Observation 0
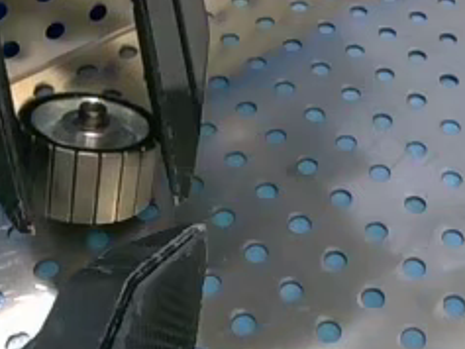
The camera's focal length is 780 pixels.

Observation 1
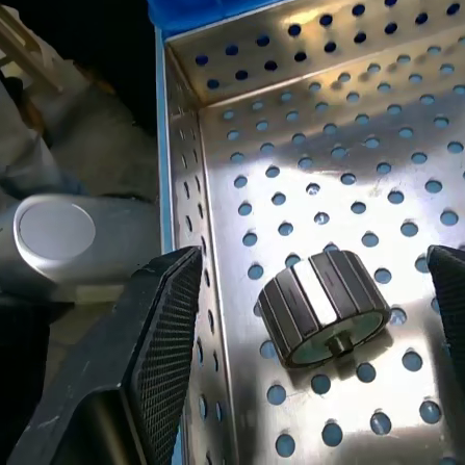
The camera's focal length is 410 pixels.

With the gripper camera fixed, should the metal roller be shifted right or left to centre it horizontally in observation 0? right
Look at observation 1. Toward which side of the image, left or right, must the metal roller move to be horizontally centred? left
